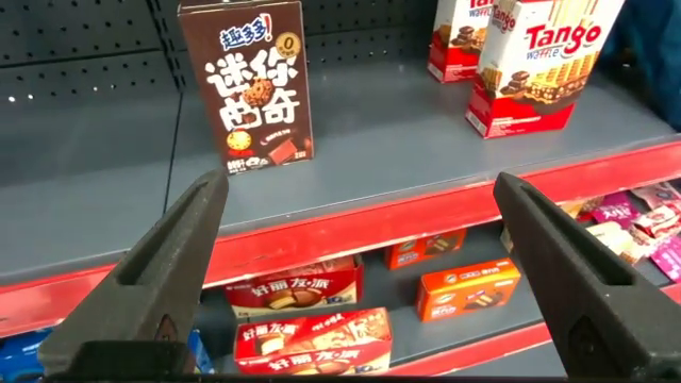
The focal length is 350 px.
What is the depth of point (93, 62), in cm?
41.4
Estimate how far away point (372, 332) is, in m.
0.467
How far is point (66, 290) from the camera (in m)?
0.237
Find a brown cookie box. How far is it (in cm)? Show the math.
Position in the image: (246, 85)
Opposite edges: (200, 87), (306, 78)
Size in the image = sqrt((306 - 200)**2 + (87 - 78)**2) = 106 px
Physical size ~ 7.8 cm
Distance from the camera = focal length * physical size / size in the image = 350 * 7.8 / 106 = 25.8 cm
